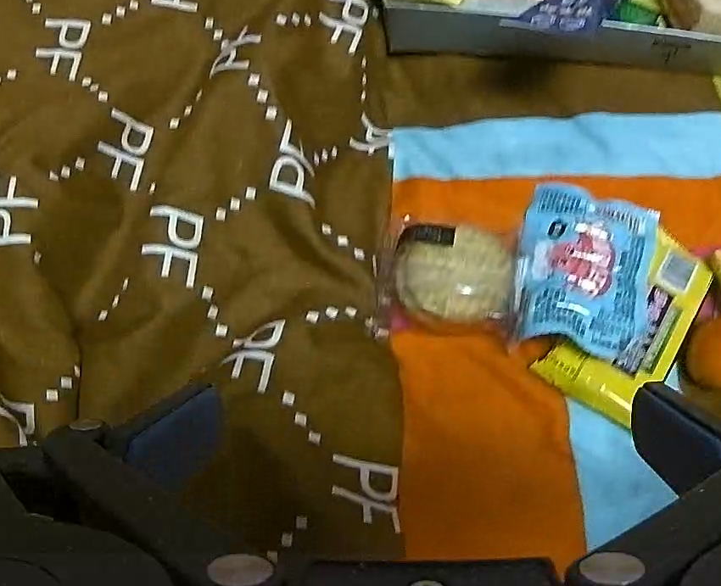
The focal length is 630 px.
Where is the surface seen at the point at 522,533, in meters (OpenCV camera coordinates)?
(0.056, 0.087, 0.210)

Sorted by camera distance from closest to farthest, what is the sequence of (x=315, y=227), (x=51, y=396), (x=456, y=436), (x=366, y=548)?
(x=366, y=548) < (x=51, y=396) < (x=456, y=436) < (x=315, y=227)

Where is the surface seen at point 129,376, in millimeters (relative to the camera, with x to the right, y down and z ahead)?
(-88, 33, 230)

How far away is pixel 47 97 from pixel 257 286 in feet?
0.44

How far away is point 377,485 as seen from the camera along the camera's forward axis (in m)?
0.22

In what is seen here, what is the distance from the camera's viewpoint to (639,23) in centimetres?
34.1

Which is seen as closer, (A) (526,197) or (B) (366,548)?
(B) (366,548)

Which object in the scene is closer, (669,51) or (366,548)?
(366,548)

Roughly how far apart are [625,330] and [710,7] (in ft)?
0.66

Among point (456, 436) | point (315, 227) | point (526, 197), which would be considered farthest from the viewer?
point (526, 197)

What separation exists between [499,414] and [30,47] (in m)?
0.27

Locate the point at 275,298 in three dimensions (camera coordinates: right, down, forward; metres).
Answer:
(-0.035, 0.002, 0.258)

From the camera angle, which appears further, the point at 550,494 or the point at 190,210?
the point at 190,210

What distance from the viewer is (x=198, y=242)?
0.26 m

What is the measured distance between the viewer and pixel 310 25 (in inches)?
11.54

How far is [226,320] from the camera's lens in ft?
0.83

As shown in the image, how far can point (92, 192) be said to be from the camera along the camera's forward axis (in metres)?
0.26

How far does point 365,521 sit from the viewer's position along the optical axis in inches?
7.80

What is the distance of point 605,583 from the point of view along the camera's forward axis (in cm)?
5.6

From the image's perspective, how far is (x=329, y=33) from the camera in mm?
301

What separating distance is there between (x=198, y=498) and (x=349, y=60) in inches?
8.51

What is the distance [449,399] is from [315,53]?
0.17m

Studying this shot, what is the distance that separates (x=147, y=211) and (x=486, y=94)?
0.637ft
